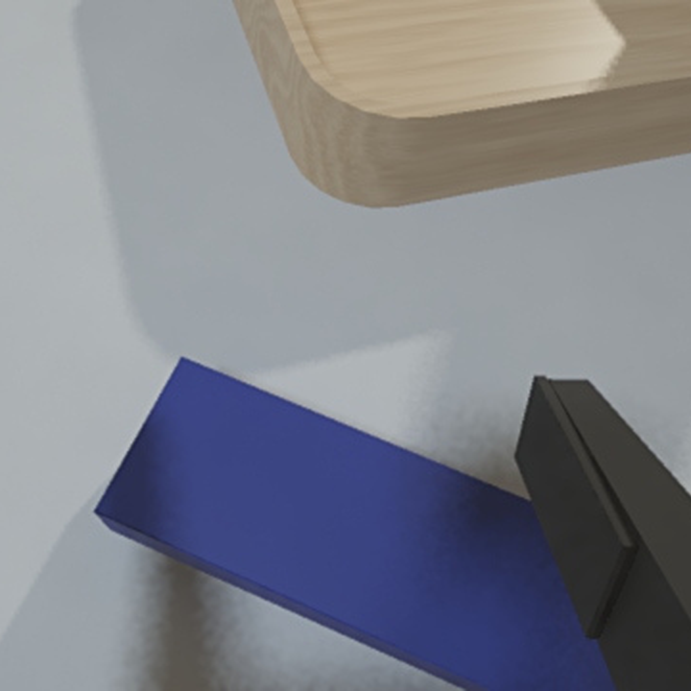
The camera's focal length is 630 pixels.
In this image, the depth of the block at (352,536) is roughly 14.7 cm.
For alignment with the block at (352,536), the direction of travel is right.
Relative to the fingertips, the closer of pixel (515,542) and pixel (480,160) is pixel (515,542).
